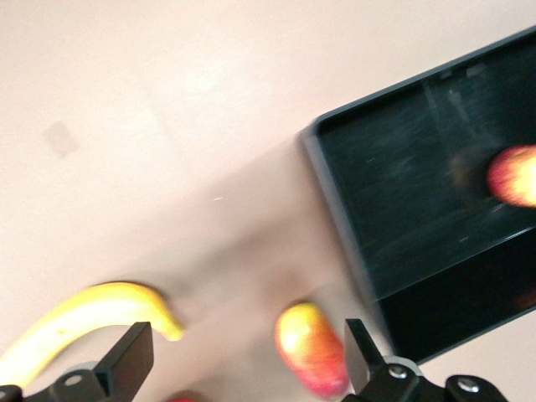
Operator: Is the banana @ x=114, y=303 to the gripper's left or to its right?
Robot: left
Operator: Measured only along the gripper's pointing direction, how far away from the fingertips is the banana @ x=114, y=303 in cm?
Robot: 14.6 cm
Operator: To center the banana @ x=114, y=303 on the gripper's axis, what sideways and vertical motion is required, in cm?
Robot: 14.2 cm to the left, then 4.7 cm down
